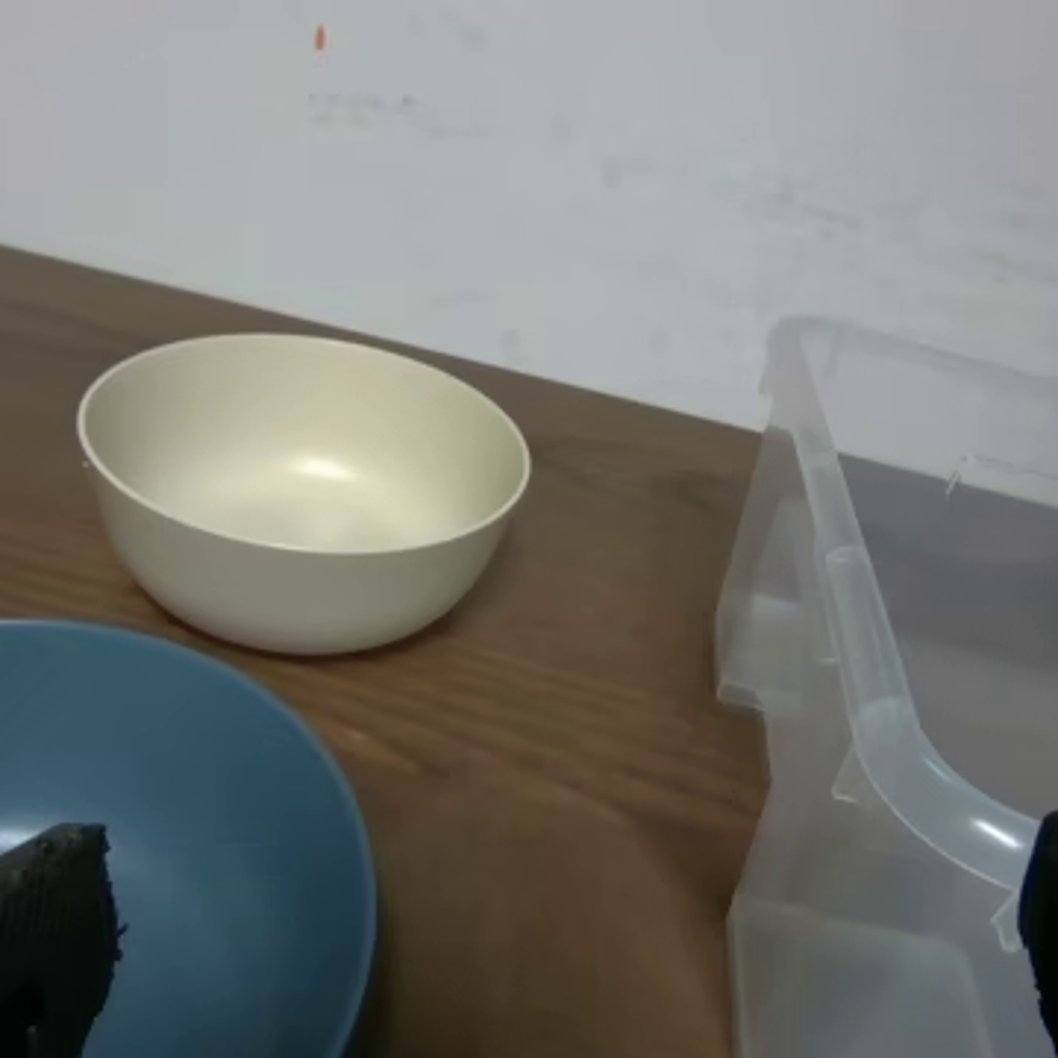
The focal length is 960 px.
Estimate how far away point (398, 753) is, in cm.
32.7
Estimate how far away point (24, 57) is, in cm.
56.5
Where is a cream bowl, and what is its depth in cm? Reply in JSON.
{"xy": [304, 468], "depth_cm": 44.6}
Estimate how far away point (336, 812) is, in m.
0.23
